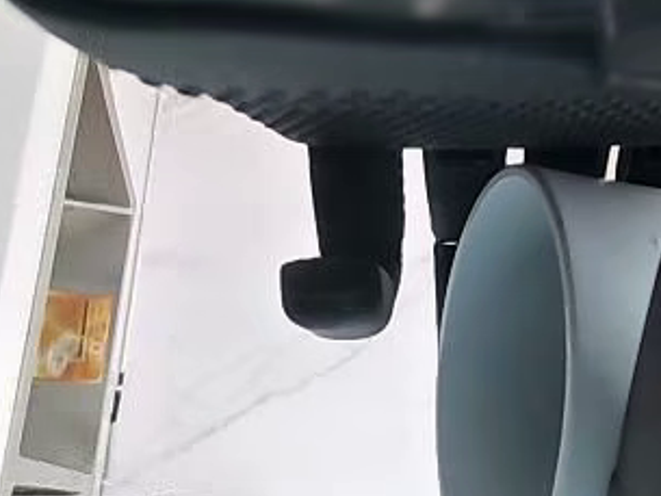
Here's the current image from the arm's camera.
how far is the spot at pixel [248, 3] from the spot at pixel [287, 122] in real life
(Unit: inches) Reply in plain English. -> ~1.5 inches
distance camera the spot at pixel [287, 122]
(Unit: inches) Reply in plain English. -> The spot at pixel [287, 122] sits about 3.7 inches away.
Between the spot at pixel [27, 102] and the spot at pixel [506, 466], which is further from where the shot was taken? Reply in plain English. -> I'd go with the spot at pixel [27, 102].
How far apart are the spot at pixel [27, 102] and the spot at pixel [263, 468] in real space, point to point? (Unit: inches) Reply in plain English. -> approx 25.5 inches
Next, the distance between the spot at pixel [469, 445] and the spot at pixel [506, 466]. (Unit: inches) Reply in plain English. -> Looks like 0.4 inches.
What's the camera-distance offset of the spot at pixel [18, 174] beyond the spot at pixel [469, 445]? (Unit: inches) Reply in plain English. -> Roughly 14.7 inches.
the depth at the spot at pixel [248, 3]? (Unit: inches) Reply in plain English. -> It's 2.2 inches away.
